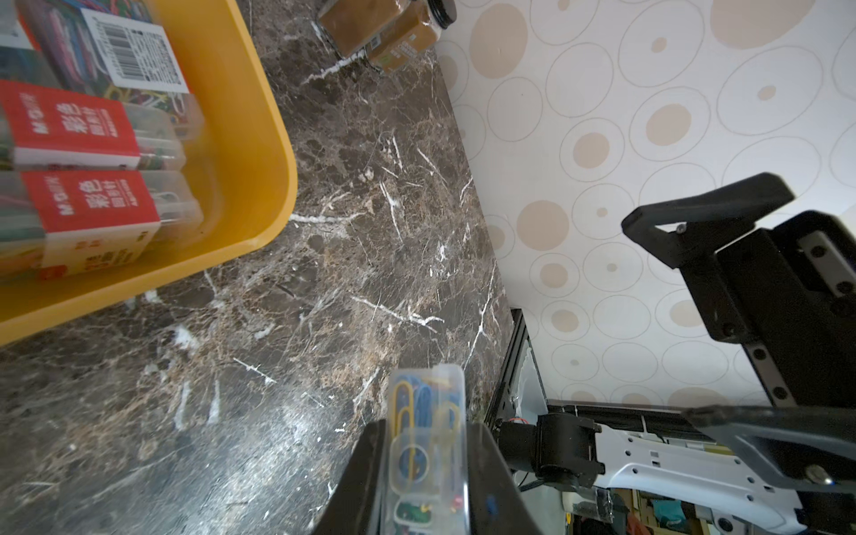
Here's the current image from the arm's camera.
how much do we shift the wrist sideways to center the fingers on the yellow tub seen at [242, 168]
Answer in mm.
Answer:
For the yellow tub seen at [242, 168]: 113 mm left.
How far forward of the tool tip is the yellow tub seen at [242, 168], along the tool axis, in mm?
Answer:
Roughly 130 mm ahead of the tips.
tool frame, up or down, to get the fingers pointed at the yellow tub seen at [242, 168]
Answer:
To aim directly at the yellow tub seen at [242, 168], the end effector must shift, in its own frame, up.
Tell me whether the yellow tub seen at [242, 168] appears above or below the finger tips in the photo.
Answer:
The yellow tub seen at [242, 168] appears above the finger tips in the photo.
